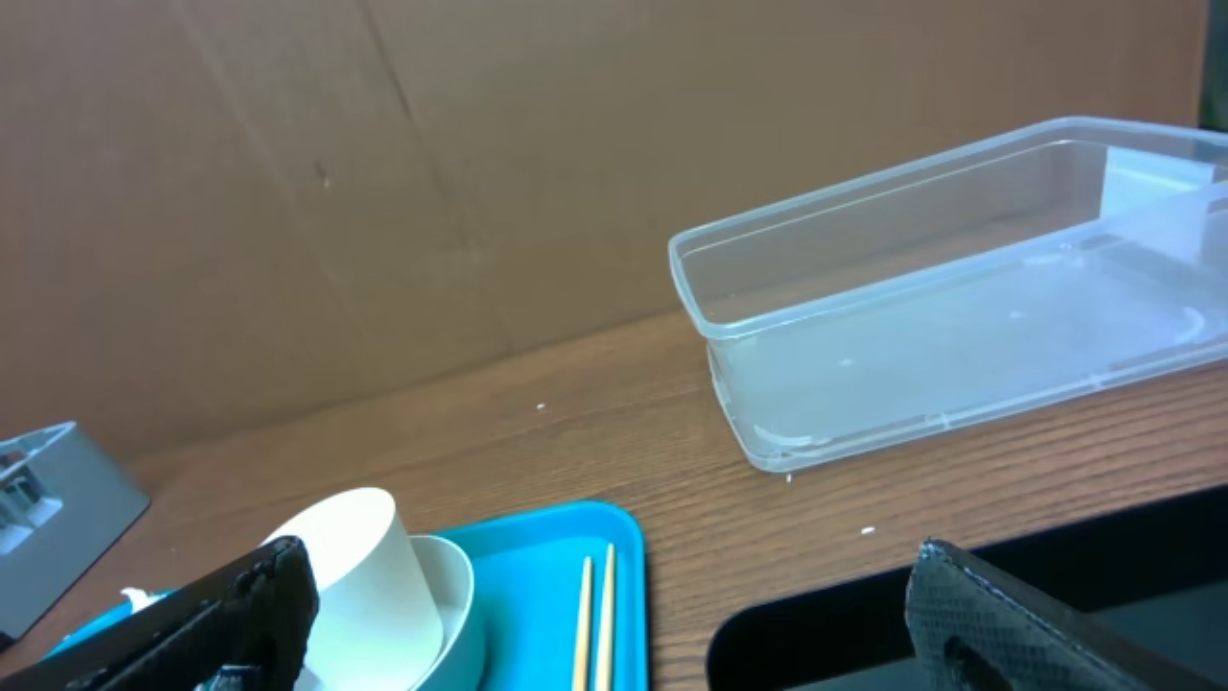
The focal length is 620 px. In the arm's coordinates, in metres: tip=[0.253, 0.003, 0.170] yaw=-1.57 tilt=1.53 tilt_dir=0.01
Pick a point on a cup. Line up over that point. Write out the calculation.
Cup: pixel (377, 630)
Going straight down, the gripper lands: below the picture
Offset right in the picture ≈ -0.151 m
Offset up in the picture ≈ 0.121 m
Picture right, in the arm's axes = (cos(yaw), sin(yaw)) = (cos(-1.57), sin(-1.57)) = (0.001, -1.000)
Picture up, in the arm's axes = (-sin(yaw), cos(yaw)) = (1.000, 0.001)
Move = offset right × picture right + offset up × picture up = -0.151 × (0.001, -1.000) + 0.121 × (1.000, 0.001) = (0.121, 0.151) m
Target = tip + move = (0.253, 0.003) + (0.121, 0.151) = (0.374, 0.154) m
Distance to move = √(0.121² + 0.151²) = 0.193 m
Lined up before the move (within 0.02 m)? 0.193 ≥ 0.02, so no
